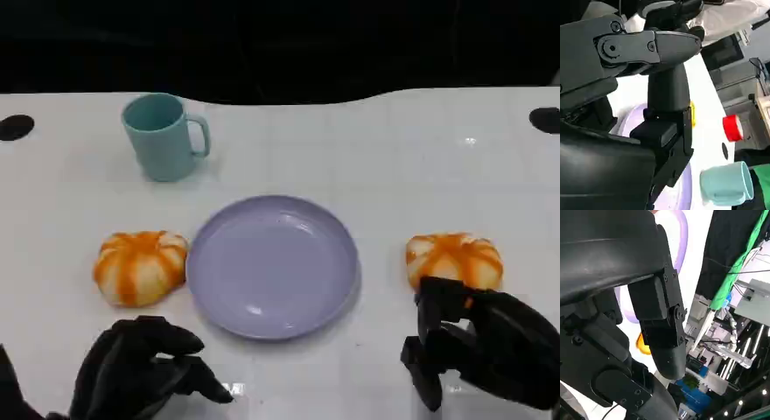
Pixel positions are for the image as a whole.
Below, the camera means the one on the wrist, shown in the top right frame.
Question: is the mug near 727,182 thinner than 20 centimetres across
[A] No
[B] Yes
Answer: B

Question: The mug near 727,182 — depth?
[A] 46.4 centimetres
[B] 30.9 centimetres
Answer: A

